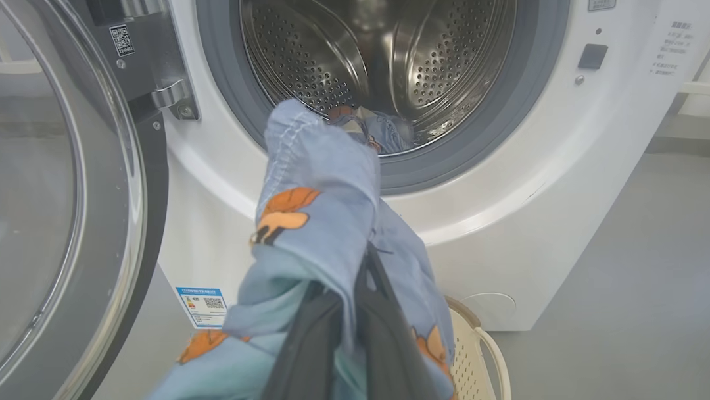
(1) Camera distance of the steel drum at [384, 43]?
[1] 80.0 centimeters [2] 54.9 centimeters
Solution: [2]
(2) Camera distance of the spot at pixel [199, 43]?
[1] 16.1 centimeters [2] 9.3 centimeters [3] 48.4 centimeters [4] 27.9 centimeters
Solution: [4]
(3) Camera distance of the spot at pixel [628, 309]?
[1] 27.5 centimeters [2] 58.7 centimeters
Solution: [2]
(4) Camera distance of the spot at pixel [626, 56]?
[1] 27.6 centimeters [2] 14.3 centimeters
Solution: [1]
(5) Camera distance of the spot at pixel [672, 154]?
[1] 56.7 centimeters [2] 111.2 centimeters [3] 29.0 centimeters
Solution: [2]
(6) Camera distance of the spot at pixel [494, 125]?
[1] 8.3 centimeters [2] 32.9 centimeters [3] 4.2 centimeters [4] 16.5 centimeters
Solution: [2]
